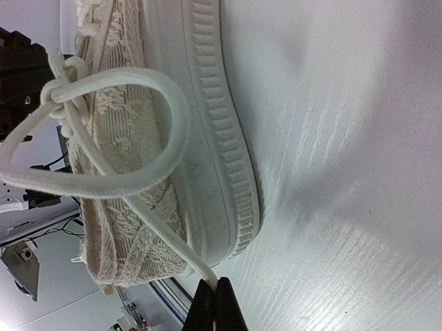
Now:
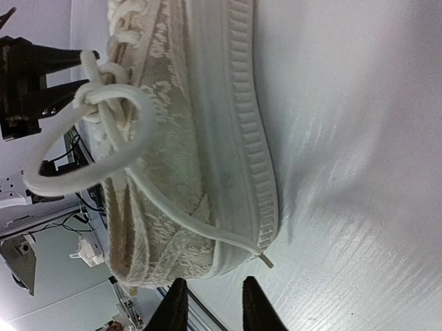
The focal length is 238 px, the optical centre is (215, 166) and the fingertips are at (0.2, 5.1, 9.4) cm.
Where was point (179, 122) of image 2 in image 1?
[136, 109]
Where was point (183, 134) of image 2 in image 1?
[141, 122]
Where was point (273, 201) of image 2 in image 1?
[251, 191]
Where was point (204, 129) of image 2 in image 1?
[165, 116]
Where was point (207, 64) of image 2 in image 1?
[166, 48]
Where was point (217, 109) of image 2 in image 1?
[180, 95]
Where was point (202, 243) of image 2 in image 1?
[171, 237]
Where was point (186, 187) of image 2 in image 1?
[147, 177]
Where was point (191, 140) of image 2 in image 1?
[151, 128]
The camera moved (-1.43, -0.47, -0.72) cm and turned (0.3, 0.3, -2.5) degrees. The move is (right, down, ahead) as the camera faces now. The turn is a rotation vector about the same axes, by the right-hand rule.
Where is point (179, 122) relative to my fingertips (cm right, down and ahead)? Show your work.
Match in image 1: (136, 109)
Lens distortion: too large to triangulate
Depth by eye ≈ 8.9 cm
Right of the camera = (x − centre x) × depth / focal length = (179 − 215) × 8.9 / 238 = -1.3 cm
Down from the camera = (y − centre y) × depth / focal length = (122 − 166) × 8.9 / 238 = -1.6 cm
From the fingertips = (right, down, depth) − fingertips = (-1.3, -1.6, 8.9) − (0.2, 5.1, 9.4) = (-1.5, -6.7, -0.5) cm
Is that point where the fingertips would close? no
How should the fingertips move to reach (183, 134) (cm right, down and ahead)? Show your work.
Match in image 1: (141, 122)
Lens distortion: small
Corrected for the turn = (141, 122) rotated by (-0.3, -0.3, 2.5) degrees = (142, 120)
Shift in x = 142 − 183 = -41 px
Pixels from centre = 142 − 215 = -73 px
Depth = (focal length × move right − pixels from centre × move ahead) / shift = (238 × (-1.43) − (-73) × (-0.72)) / (-41) = (-340.34 − 52.56) / (-41) = -392.9 / (-41) = 9.6 cm
Right of the camera = (x − centre x) × depth / focal length = (183 − 215) × 9.6 / 238 = -1.3 cm
Down from the camera = (y − centre y) × depth / focal length = (134 − 166) × 9.6 / 238 = -1.3 cm
From the fingertips = (right, down, depth) − fingertips = (-1.3, -1.3, 9.6) − (0.2, 5.1, 9.4) = (-1.5, -6.4, 0.2) cm
Is that point where the fingertips would close? no
